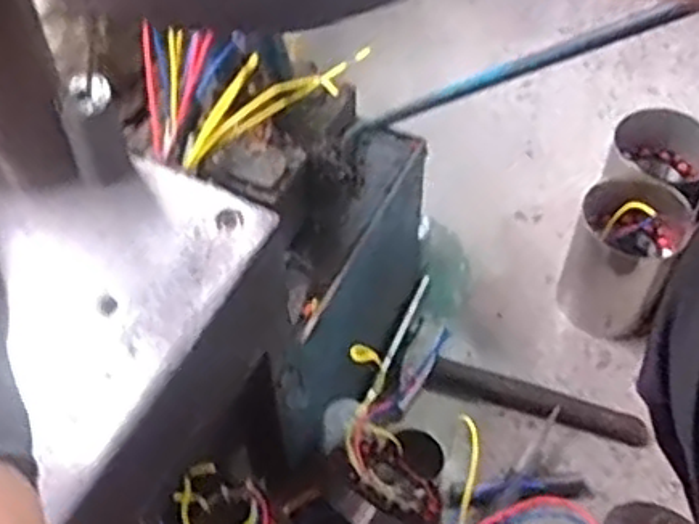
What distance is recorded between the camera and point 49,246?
62.6 cm

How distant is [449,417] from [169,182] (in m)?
0.492

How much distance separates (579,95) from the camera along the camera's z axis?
132.5 cm

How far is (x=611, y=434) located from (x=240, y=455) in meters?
0.430

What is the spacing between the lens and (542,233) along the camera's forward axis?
3.934 feet

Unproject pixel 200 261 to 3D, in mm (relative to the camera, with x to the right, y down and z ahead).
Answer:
(-102, -1, 618)

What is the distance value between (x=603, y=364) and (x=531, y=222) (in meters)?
0.222

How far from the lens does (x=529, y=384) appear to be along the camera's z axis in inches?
40.31

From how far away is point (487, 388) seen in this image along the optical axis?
1.030 meters

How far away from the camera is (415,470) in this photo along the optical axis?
879mm

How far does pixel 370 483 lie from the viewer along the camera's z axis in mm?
789

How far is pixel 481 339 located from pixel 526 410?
0.106 m

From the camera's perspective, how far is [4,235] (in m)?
0.633

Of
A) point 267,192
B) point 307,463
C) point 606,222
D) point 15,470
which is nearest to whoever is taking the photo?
point 15,470

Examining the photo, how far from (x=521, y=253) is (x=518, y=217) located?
2.52 inches

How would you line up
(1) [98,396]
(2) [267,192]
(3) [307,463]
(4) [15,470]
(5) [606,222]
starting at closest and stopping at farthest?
(4) [15,470] < (1) [98,396] < (2) [267,192] < (3) [307,463] < (5) [606,222]

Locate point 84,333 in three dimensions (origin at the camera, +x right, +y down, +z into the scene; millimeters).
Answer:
(-171, 46, 583)

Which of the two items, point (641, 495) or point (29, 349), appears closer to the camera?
point (29, 349)

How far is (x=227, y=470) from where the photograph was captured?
81.8 centimetres

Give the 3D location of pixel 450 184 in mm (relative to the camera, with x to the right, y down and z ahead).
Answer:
(133, -102, 1194)

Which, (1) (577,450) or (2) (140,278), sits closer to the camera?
(2) (140,278)

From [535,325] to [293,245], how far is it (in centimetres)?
37.2

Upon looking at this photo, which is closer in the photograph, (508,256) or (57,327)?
(57,327)
